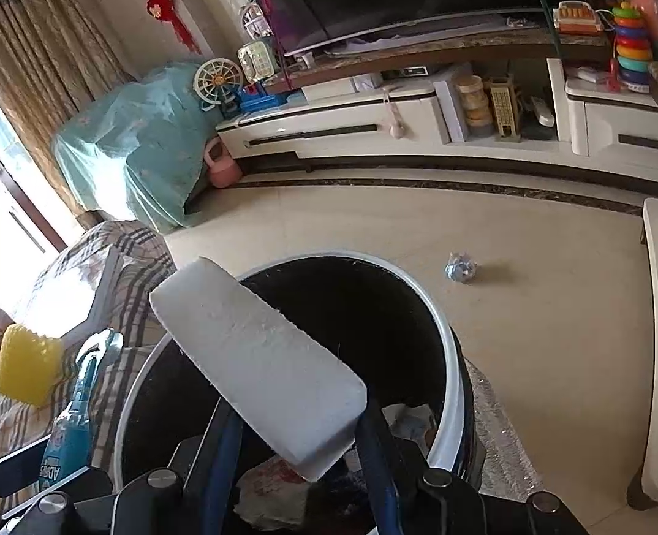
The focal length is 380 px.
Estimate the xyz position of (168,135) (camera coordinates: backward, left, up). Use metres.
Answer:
(-1.654, 0.767, 0.669)

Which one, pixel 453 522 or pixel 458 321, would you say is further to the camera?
pixel 458 321

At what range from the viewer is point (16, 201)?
1.895m

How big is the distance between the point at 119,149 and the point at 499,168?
1674mm

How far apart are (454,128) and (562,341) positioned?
29.85 inches

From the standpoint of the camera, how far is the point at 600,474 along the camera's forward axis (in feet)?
1.386

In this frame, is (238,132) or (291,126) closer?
(291,126)

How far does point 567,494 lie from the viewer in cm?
42.8

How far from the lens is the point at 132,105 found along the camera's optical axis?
1755 mm

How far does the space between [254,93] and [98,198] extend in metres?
1.157

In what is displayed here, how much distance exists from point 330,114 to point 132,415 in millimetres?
1323

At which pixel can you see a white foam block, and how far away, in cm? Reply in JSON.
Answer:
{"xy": [255, 361], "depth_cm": 9.9}

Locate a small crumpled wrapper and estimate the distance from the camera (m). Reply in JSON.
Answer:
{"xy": [461, 268], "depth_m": 0.846}

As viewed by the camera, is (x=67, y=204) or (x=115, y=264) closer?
(x=115, y=264)

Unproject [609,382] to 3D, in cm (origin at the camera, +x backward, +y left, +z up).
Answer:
(-53.0, -52.6, -19.0)

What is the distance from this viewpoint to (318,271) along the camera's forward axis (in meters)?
0.243

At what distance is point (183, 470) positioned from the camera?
7.5cm

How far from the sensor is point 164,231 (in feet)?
5.863

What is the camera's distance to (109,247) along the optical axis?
446mm
